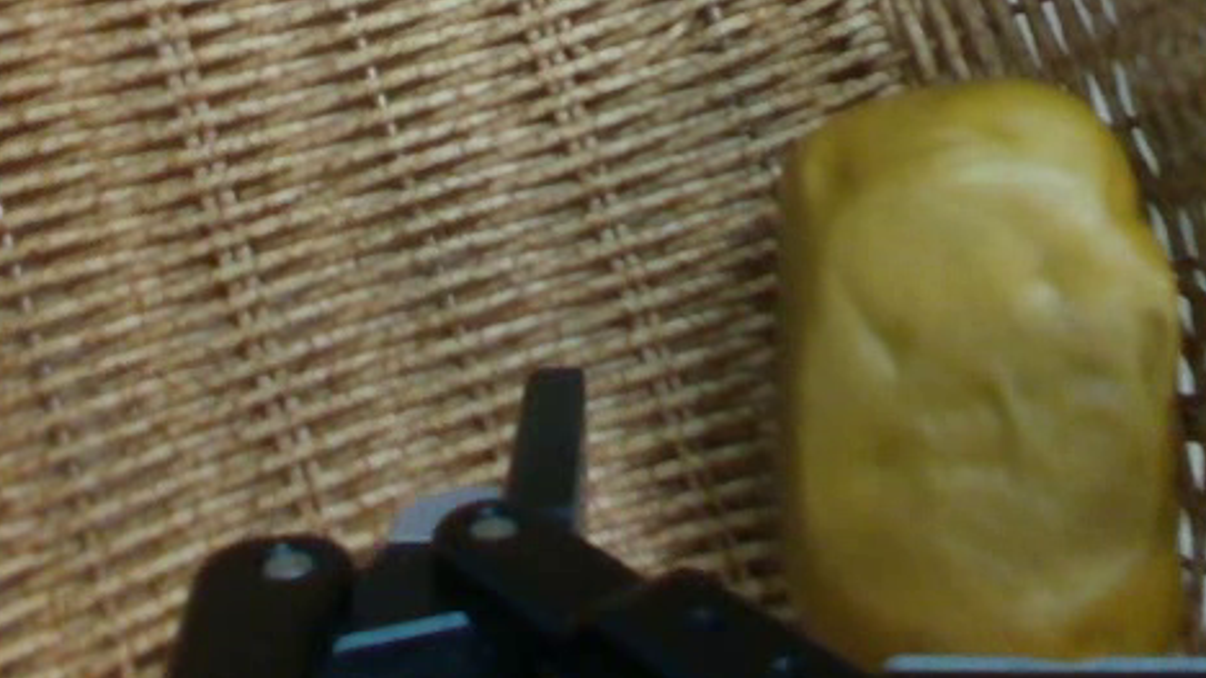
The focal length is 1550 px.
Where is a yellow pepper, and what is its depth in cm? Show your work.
Pixel: (988, 357)
Edges: (781, 379), (1175, 368)
Apparent size = sqrt((1175 - 781)^2 + (379 - 368)^2) = 394 px
Actual size: about 5.1 cm
Depth = focal length * actual size / apparent size = 1550 * 5.1 / 394 = 20.1 cm
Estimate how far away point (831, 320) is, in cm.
20.7
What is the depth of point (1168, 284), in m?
0.207
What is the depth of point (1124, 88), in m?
0.239
